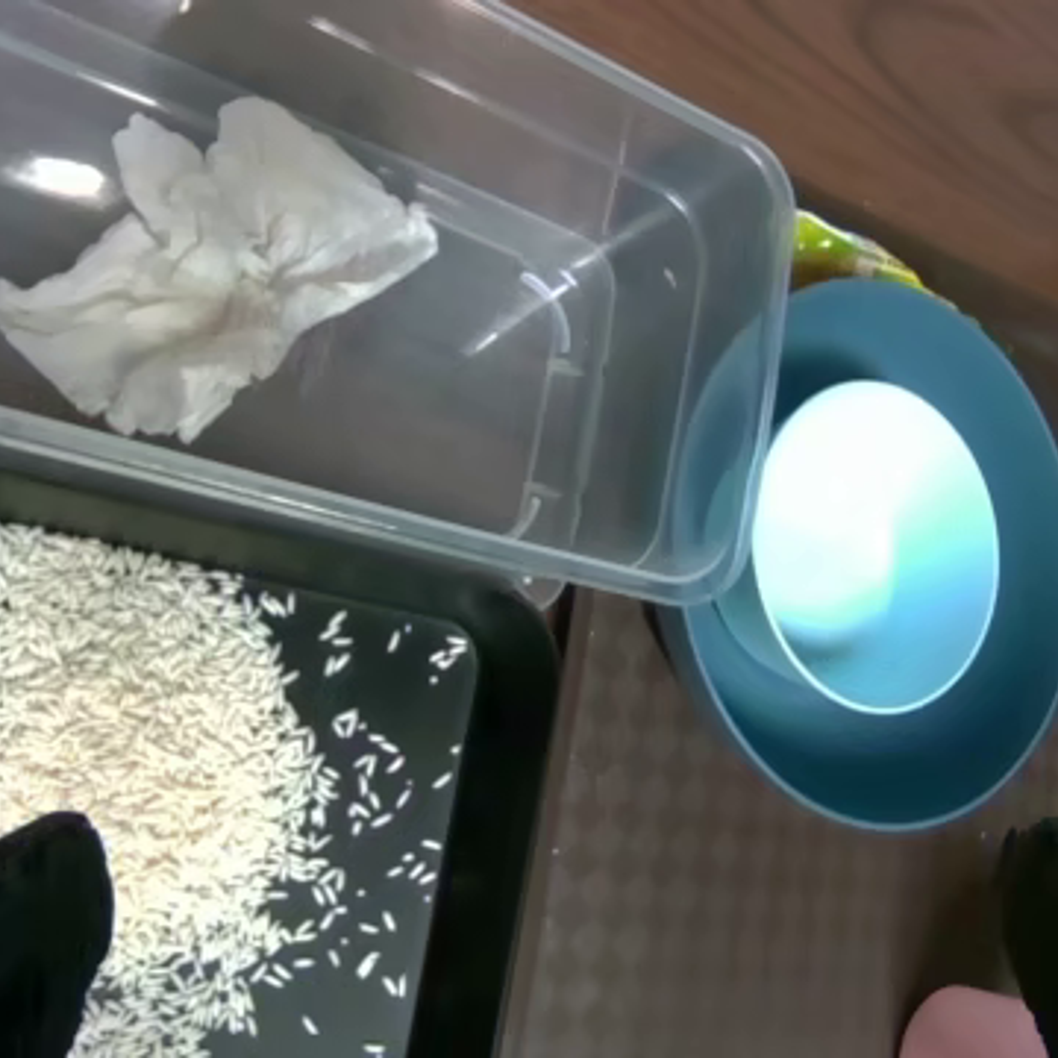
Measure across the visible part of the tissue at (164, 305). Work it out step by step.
Physical size ≈ 10.2 cm
Edges: (70, 402), (327, 139)
Apparent size = √((327 - 70)² + (402 - 139)²) = 368 px
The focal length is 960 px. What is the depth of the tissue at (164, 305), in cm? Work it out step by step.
Distance from the camera = focal length × physical size / apparent size = 960 × 10.2 / 368 = 26.6 cm
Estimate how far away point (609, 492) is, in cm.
31.1
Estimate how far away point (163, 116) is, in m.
0.289
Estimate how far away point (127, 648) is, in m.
0.270
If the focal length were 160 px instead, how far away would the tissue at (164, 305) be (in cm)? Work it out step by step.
Distance from the camera = focal length × physical size / apparent size = 160 × 10.2 / 368 = 4.4 cm
